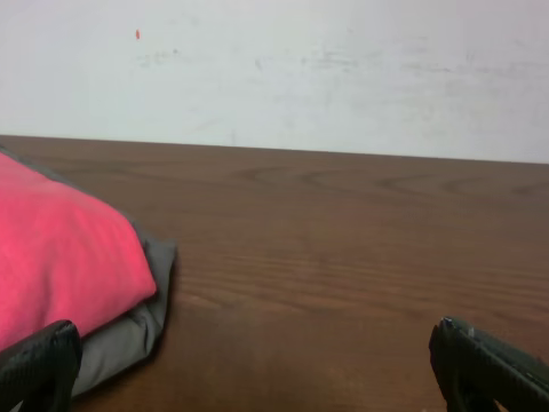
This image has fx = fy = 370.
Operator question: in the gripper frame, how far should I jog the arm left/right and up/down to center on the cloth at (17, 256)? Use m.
Left by 0.12 m, down by 0.04 m.

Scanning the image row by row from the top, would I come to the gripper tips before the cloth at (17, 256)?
No.

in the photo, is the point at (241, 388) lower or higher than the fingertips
Lower.

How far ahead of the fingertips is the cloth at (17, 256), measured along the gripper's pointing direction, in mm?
89 mm.

